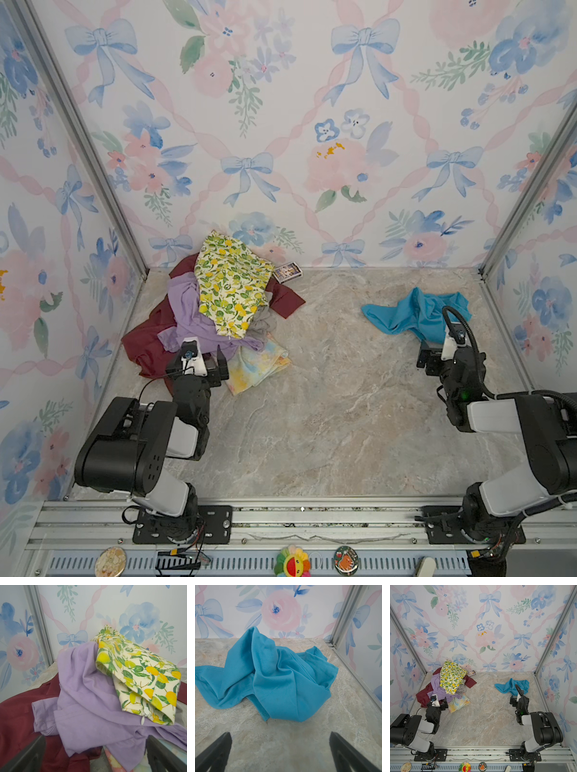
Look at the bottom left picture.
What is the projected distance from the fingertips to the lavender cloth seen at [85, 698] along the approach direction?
Estimated 83 mm.

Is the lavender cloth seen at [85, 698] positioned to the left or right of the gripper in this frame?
Left, that's it.

